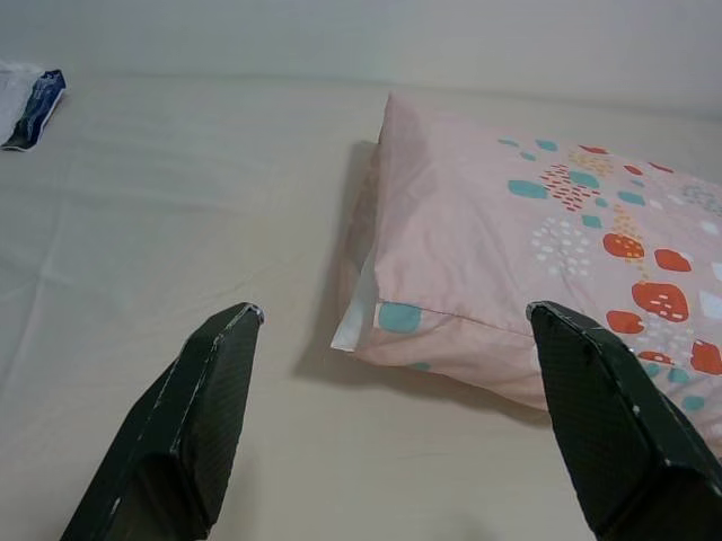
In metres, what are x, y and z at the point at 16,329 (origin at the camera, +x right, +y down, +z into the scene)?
(-0.356, 0.060, 0.466)

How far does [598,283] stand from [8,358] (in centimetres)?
54.5

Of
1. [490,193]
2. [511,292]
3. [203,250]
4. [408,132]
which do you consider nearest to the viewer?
[511,292]

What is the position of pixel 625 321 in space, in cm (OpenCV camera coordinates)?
(20.1, 4.0, 35.4)

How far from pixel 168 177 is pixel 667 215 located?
0.599 meters

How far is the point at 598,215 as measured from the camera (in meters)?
0.418

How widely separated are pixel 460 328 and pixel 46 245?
50.2 cm

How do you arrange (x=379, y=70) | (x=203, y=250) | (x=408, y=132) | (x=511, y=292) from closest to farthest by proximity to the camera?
(x=511, y=292) → (x=408, y=132) → (x=203, y=250) → (x=379, y=70)

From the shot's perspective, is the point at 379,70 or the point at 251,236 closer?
the point at 251,236

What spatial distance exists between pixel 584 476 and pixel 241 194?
1.944 feet

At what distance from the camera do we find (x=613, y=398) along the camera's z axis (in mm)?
75

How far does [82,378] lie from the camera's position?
0.430 meters

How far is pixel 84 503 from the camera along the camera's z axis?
6.0 cm

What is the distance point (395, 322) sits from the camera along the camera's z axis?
32.9 centimetres

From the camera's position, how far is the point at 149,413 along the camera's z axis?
7.1 centimetres

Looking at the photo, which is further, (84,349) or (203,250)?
(203,250)

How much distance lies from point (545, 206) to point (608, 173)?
0.399 ft

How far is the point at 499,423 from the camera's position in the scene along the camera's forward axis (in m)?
0.417

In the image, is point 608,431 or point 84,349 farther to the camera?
point 84,349

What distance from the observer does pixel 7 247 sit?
54.4 centimetres

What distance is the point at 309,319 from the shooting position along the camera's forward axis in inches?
18.78

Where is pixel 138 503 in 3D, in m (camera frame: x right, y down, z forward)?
(-0.031, 0.032, 0.063)

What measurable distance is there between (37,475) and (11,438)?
46 millimetres
